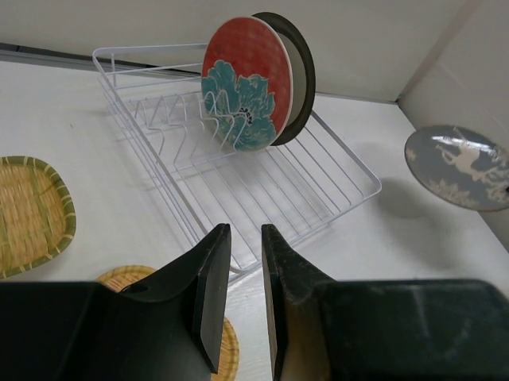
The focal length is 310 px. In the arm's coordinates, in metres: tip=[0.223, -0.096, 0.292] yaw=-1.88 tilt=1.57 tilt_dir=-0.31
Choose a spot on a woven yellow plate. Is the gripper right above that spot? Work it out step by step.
Woven yellow plate: pixel (37, 217)
Going straight down, the gripper lands at: (173, 355)
Offset right in the picture ≈ -0.195 m
Offset up in the picture ≈ 0.140 m
Picture right, in the arm's axes = (cos(yaw), sin(yaw)) = (cos(-1.88), sin(-1.88)) = (-0.304, -0.953)
Picture up, in the arm's axes = (-sin(yaw), cos(yaw)) = (0.953, -0.304)
Move = offset right · picture right + offset up · picture up = -0.195 · (-0.304, -0.953) + 0.140 · (0.953, -0.304) = (0.193, 0.143) m
Goal = tip + move = (0.223, -0.096) + (0.193, 0.143) = (0.416, 0.047) m
Length of the move = √(0.193² + 0.143²) = 0.240 m
Lined up (within 0.02 m)? 0.240 ≥ 0.02, so no
